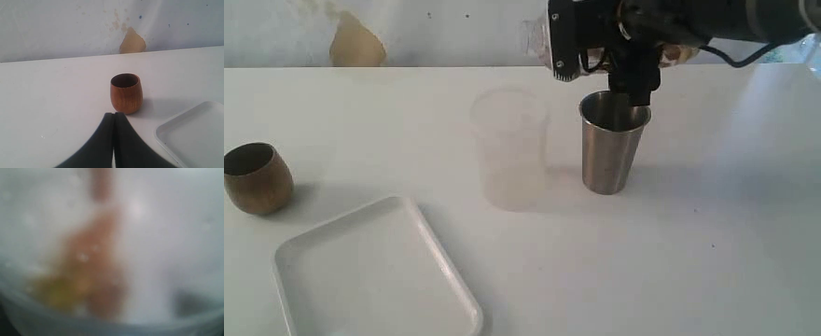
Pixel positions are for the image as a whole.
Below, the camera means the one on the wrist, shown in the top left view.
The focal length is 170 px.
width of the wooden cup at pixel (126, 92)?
approximately 7.2 cm
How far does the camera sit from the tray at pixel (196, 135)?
approximately 32.2 cm
